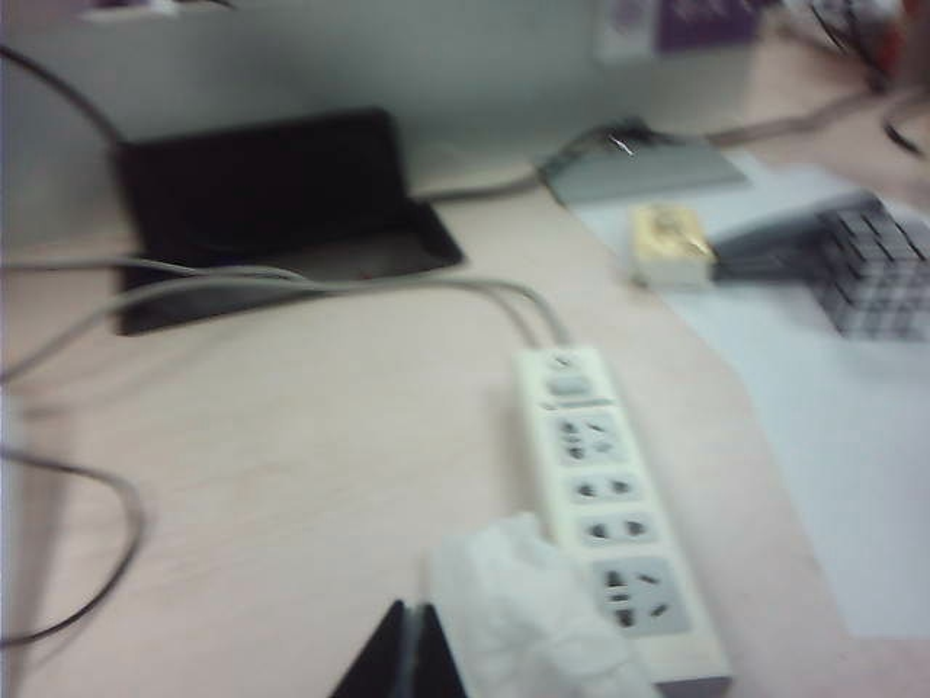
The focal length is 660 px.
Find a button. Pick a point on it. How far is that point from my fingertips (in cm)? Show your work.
Where the fingertips would meet: at (412, 615), depth ≈ 9.5 cm
Button: at (563, 386), depth ≈ 36.9 cm
Forward = object depth − fingertip depth = 36.9 − 9.5 = 27.4 cm
Right of the fingertips ≈ 5.7 cm
Down from the fingertips ≈ -1.8 cm
Distance = √(forward² + right² + down²) = √(27.4² + 5.7² + (-1.8)²) = 28.0 cm
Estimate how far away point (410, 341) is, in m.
0.456
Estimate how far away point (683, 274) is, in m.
0.484
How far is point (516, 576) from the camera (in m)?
0.272
